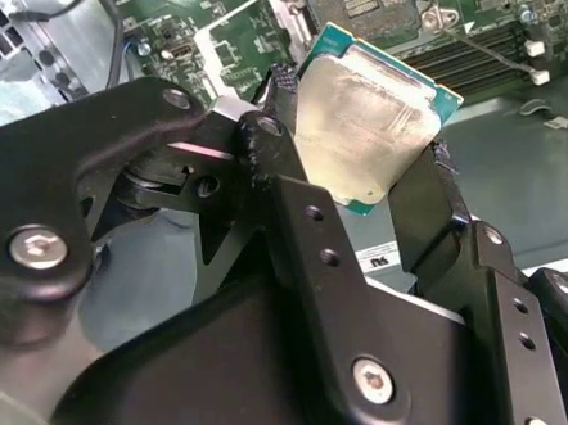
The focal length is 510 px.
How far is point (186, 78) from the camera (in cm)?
32.8
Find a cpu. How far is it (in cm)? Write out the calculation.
Location: (364, 118)
Endpoints: (295, 88), (414, 157)
Size in the image = sqrt((414 - 295)**2 + (157 - 88)**2) = 138 px
Physical size ~ 4.1 cm
Depth = focal length * physical size / size in the image = 510 * 4.1 / 138 = 15.2 cm
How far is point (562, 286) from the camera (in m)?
0.111
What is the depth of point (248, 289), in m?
0.075
